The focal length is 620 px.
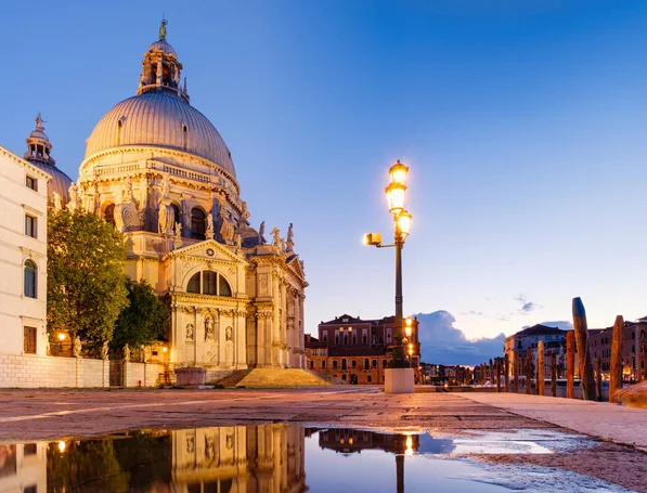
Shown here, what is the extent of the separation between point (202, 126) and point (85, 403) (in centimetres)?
5490

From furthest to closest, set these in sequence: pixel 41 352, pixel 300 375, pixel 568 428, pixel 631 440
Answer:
1. pixel 300 375
2. pixel 41 352
3. pixel 568 428
4. pixel 631 440

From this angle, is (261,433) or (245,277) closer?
(261,433)

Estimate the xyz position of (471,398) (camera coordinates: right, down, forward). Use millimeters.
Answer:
(3072, 3139, 12776)

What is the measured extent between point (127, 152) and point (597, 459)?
196ft

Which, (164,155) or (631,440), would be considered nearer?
(631,440)

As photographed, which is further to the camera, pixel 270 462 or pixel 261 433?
pixel 261 433

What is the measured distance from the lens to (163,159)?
2282 inches

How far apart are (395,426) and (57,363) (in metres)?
29.8

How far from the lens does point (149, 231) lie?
54861 millimetres

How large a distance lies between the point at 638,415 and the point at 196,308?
46798 mm

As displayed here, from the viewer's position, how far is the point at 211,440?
396cm

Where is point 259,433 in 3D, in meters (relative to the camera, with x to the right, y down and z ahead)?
(-0.45, 1.32, 4.36)

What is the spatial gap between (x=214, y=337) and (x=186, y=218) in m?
12.1

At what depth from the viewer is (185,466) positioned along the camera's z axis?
2890 millimetres

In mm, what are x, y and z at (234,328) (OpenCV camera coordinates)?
(-7686, 7121, 53368)

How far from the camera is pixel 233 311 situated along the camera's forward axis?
5356 centimetres

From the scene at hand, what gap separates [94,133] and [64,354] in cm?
3085

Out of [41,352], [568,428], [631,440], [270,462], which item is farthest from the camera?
[41,352]

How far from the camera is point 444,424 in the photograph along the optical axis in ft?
17.6

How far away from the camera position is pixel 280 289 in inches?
2350

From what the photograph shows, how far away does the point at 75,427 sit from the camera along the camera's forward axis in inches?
209

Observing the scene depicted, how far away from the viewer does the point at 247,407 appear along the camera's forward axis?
27.7ft
